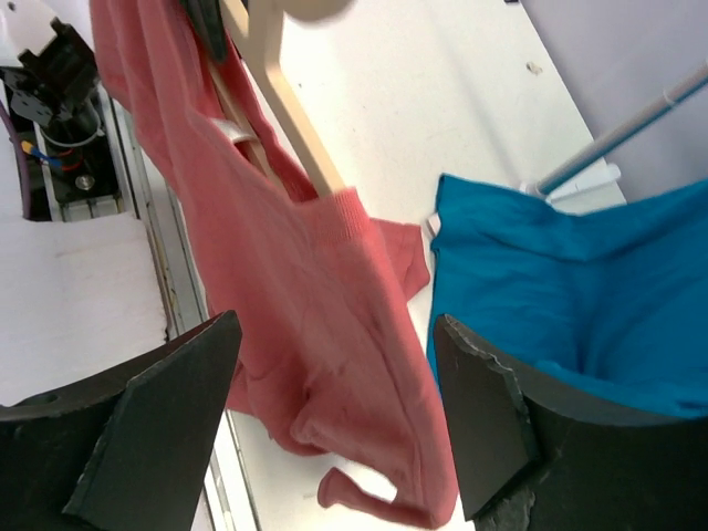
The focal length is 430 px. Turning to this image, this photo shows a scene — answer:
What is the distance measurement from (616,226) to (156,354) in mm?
684

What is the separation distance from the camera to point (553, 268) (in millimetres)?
642

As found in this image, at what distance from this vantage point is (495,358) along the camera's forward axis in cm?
10.0

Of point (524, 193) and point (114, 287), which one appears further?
point (524, 193)

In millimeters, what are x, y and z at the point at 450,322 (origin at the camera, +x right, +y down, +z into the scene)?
(29, 15, 131)

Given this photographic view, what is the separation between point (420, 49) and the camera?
28.82 inches

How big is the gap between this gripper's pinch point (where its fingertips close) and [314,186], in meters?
0.060

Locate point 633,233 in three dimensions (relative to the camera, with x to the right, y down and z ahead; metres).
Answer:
(0.392, -0.053, 0.603)

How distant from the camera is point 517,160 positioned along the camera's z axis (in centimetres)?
70.2

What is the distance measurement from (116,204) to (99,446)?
545mm

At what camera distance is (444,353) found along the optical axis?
0.433 feet

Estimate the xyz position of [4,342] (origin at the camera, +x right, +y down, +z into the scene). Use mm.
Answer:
(-371, 75, 455)

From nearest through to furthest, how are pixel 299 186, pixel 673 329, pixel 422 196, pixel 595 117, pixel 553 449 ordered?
1. pixel 553 449
2. pixel 299 186
3. pixel 673 329
4. pixel 422 196
5. pixel 595 117

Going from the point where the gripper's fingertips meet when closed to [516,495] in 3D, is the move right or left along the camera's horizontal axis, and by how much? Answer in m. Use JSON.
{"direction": "right", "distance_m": 0.035}

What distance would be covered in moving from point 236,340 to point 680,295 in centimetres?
50.6

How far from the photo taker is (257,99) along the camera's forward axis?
0.209 metres

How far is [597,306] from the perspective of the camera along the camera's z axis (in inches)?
24.00

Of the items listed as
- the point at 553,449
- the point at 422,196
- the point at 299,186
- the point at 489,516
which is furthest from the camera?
the point at 422,196

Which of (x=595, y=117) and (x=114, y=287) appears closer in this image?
(x=114, y=287)

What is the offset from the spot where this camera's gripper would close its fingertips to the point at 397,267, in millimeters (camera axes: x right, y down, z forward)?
(65, -23, 435)

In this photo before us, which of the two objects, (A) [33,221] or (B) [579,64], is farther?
(B) [579,64]

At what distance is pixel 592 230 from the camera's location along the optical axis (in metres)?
0.651

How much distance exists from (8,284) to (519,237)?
650mm

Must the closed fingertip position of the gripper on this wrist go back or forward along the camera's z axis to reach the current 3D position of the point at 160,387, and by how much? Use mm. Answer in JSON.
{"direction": "back", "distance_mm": 61}

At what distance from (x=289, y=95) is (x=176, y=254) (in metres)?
0.410

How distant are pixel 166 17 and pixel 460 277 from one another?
0.467 meters

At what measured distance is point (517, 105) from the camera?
0.742 meters
